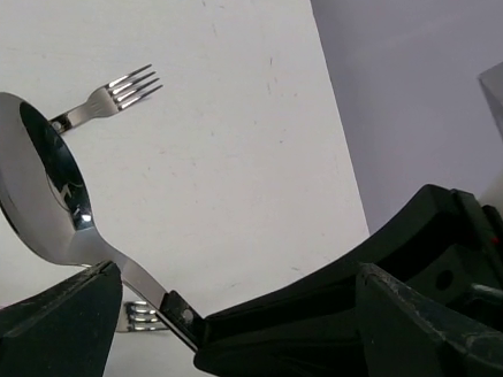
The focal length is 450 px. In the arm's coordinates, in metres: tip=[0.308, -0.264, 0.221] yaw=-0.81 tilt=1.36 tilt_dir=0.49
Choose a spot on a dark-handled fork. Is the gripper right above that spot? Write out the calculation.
Dark-handled fork: pixel (124, 91)
Going straight down, the gripper lands at: (139, 289)
Offset right in the picture ≈ 0.078 m, ignoring height (the point only appears left of the landing spot because of the viewpoint)
Offset up in the picture ≈ 0.204 m
Picture right, in the arm's axes = (cos(yaw), sin(yaw)) = (cos(-0.81), sin(-0.81)) = (0.689, -0.724)
Picture up, in the arm's axes = (-sin(yaw), cos(yaw)) = (0.724, 0.689)
Move = offset right × picture right + offset up × picture up = 0.078 × (0.689, -0.724) + 0.204 × (0.724, 0.689) = (0.201, 0.084) m
New position = tip + move = (0.308, -0.264) + (0.201, 0.084) = (0.509, -0.180) m
Length of the move = √(0.201² + 0.084²) = 0.218 m
Lined up (within 0.02 m)? 0.218 ≥ 0.02, so no
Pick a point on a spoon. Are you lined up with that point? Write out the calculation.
Spoon: pixel (39, 189)
Going straight down, the gripper lands at: (139, 289)
Offset right in the picture ≈ -0.048 m
Offset up in the picture ≈ 0.025 m
Picture right, in the arm's axes = (cos(yaw), sin(yaw)) = (cos(-0.81), sin(-0.81)) = (0.689, -0.724)
Picture up, in the arm's axes = (-sin(yaw), cos(yaw)) = (0.724, 0.689)
Move = offset right × picture right + offset up × picture up = -0.048 × (0.689, -0.724) + 0.025 × (0.724, 0.689) = (-0.015, 0.052) m
New position = tip + move = (0.308, -0.264) + (-0.015, 0.052) = (0.293, -0.212) m
Length of the move = √((-0.015)² + 0.052²) = 0.054 m
Lined up (within 0.02 m)? 0.054 ≥ 0.02, so no
